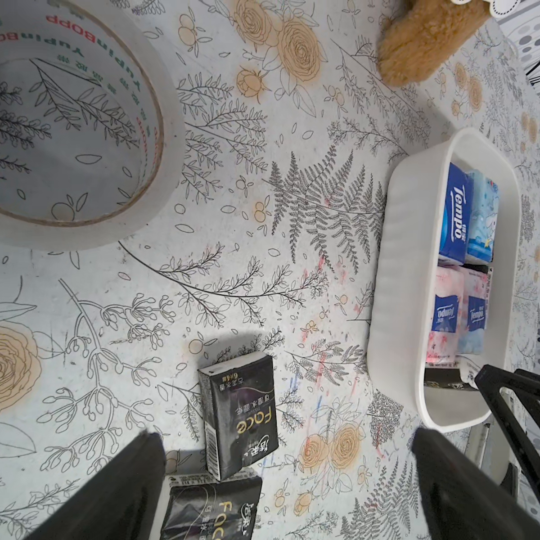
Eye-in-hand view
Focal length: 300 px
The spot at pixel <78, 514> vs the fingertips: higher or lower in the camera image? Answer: The spot at pixel <78, 514> is lower in the camera image.
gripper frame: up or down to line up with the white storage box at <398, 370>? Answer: Move down.
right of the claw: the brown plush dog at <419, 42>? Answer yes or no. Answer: yes
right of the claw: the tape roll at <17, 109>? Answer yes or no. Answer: no
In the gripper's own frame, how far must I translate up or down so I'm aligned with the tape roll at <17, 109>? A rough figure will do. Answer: Shift 0.09 meters up.
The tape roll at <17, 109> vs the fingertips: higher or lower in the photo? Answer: The tape roll at <17, 109> is higher in the photo.
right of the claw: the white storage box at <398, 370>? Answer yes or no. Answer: yes
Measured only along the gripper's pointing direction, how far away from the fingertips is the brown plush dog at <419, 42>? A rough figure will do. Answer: The brown plush dog at <419, 42>: 0.25 meters.
